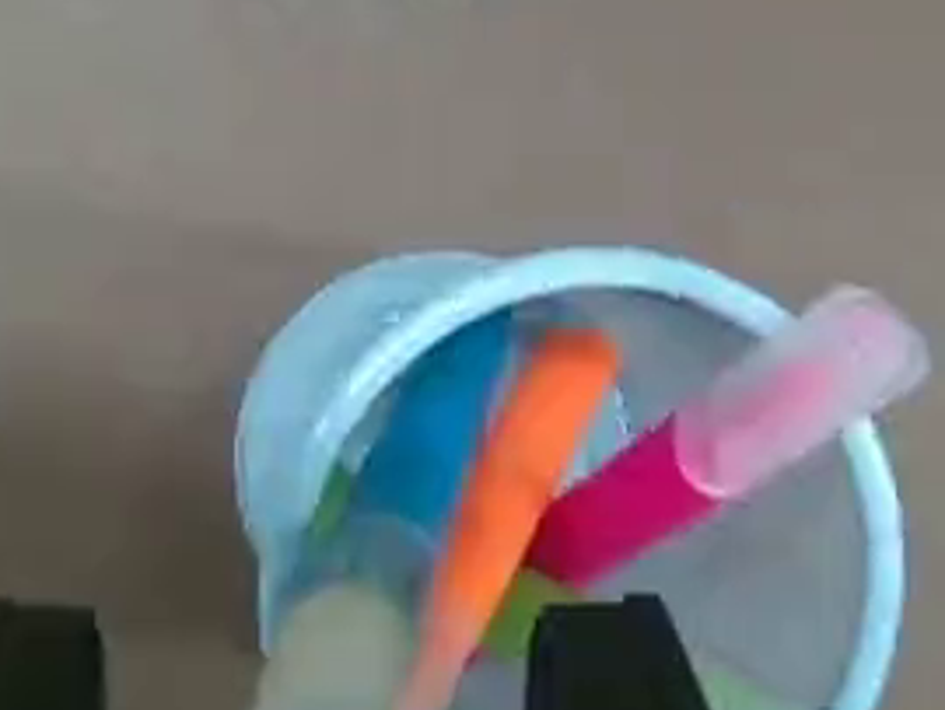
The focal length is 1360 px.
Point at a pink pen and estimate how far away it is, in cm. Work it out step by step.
Pixel: (845, 358)
Endpoints: (691, 402), (751, 492)
Size in the image = √((751 - 691)² + (492 - 402)²) = 108 px
Physical size ≈ 1.6 cm
Depth = focal length × physical size / size in the image = 1360 × 1.6 / 108 = 20.1 cm
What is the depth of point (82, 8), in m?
0.256
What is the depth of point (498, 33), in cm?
27.4
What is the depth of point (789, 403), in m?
0.195
